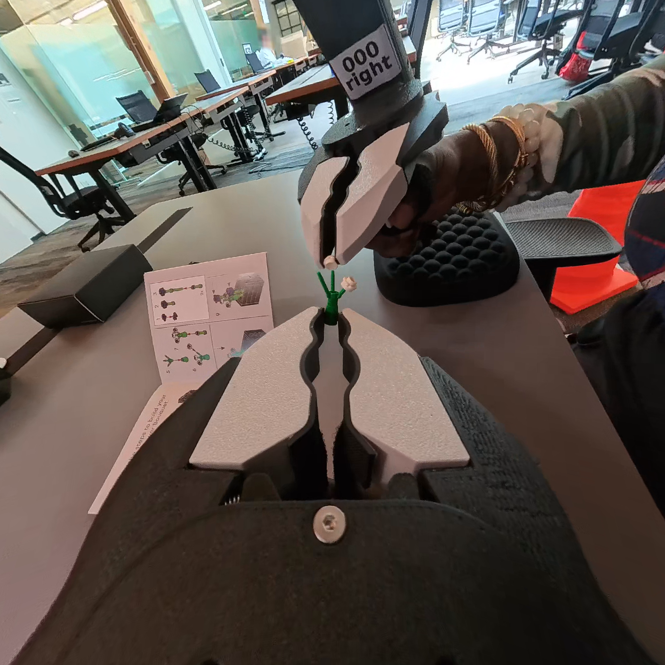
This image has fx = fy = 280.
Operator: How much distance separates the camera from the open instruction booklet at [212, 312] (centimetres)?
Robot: Somewhere near 23.4cm.
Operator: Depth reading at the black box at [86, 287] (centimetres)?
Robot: Its depth is about 34.5cm.
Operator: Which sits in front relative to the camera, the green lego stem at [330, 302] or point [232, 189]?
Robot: the green lego stem at [330, 302]
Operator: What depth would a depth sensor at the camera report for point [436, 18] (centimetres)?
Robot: The camera is 465.6cm from point [436, 18].
